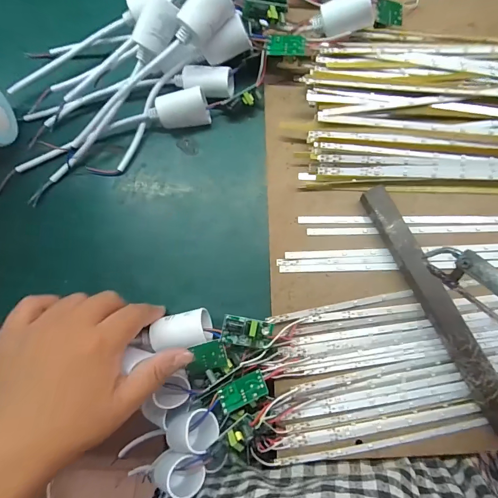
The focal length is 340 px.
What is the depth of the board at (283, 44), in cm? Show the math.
Edge pixels: (265, 45), (306, 45)
Physical size ~ 3.7 cm
Size in pixels = 306 - 265 = 41 px
Distance from the camera = focal length * physical size / size in pixels = 340 * 3.7 / 41 = 30.7 cm
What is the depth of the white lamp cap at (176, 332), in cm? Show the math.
Edge pixels: (148, 339), (212, 324)
Physical size ~ 5.3 cm
Size in pixels = sqrt((212 - 148)**2 + (339 - 324)**2) = 66 px
Distance from the camera = focal length * physical size / size in pixels = 340 * 5.3 / 66 = 27.3 cm
